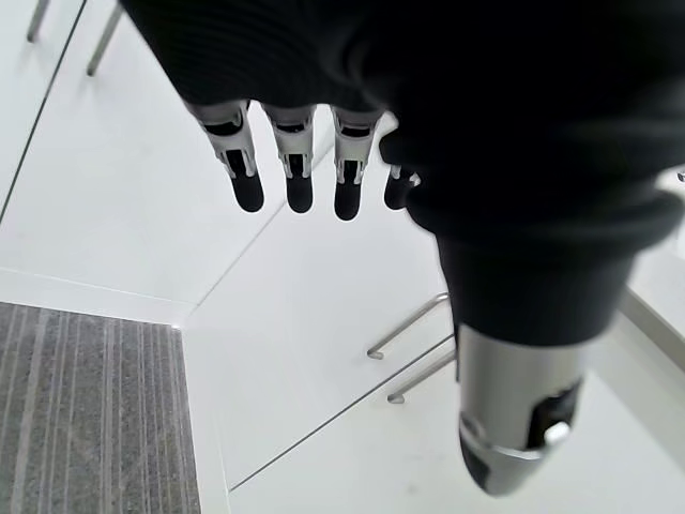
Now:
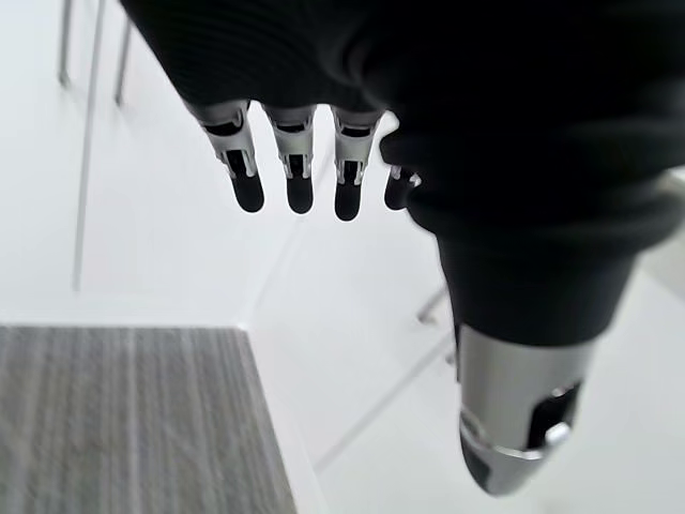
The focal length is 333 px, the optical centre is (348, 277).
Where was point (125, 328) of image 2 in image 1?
[38, 309]
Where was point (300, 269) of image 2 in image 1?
[251, 278]
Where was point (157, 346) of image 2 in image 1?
[72, 335]
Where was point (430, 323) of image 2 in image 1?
[377, 358]
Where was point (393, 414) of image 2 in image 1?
[322, 443]
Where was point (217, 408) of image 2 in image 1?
[131, 413]
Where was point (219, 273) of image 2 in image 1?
[162, 267]
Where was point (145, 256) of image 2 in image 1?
[79, 235]
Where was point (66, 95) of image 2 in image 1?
[32, 52]
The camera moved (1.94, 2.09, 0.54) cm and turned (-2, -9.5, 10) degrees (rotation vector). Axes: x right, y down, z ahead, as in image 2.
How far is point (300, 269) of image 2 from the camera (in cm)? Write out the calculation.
Same point in image 1: (251, 278)
Lens distortion: small
Corrected for the turn = (251, 278) rotated by (2, 9.5, -10) degrees = (309, 278)
Disparity in x = 309 - 300 = 9 px, too small to triangulate
Depth: about 71.8 cm
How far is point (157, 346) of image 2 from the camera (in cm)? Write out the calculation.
Same point in image 1: (72, 335)
Lens distortion: small
Corrected for the turn = (72, 335) rotated by (2, 9.5, -10) degrees = (167, 355)
Disparity in x = 167 - 157 = 10 px
Pixels from centre = 167 - 348 = -181 px
Depth = (focal length * move right - pixels from centre * move ahead) / disparity = (333 * 1.94 - (-181) * 0.54) / 10 = (646.02 - (-97.74)) / 10 = 743.76 / 10 = 74.4 cm
